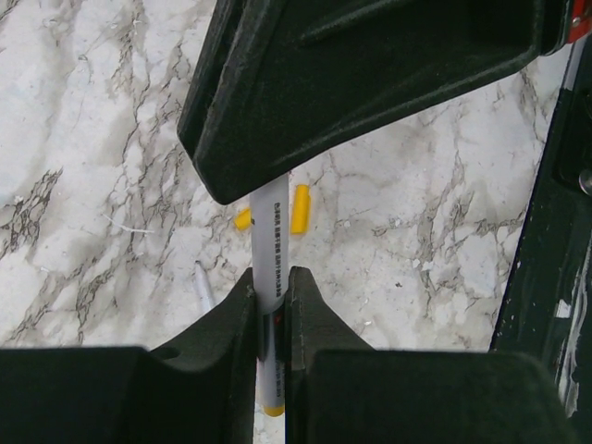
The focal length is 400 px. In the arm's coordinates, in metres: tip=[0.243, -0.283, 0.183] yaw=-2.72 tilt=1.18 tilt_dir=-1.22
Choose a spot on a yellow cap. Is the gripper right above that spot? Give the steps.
Yellow cap: at (299, 224)
Spot straight below the gripper: (276, 276)
Error right in the image ≈ 0.037 m
Error up in the image ≈ 0.071 m
Image right, in the arm's axes = (cos(yaw), sin(yaw)) = (cos(-2.72), sin(-2.72)) = (-0.912, -0.409)
Image up, in the arm's axes = (-sin(yaw), cos(yaw)) = (0.409, -0.912)
Move = error right * image right + error up * image up = 0.037 * (-0.912, -0.409) + 0.071 * (0.409, -0.912) = (-0.005, -0.080) m
Goal = tip + move = (0.243, -0.283) + (-0.005, -0.080) = (0.238, -0.363) m
Distance to move = sqrt((-0.005)^2 + (-0.080)^2) = 0.080 m
Lined up (within 0.02 m)? 0.080 >= 0.02, so no
